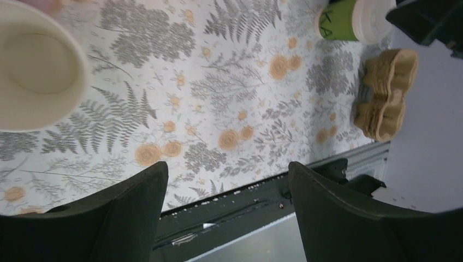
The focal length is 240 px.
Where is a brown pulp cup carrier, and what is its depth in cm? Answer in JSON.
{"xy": [390, 76], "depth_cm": 51.7}
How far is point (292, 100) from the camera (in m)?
0.499
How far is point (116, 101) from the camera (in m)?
0.338
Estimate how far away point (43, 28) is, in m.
0.212
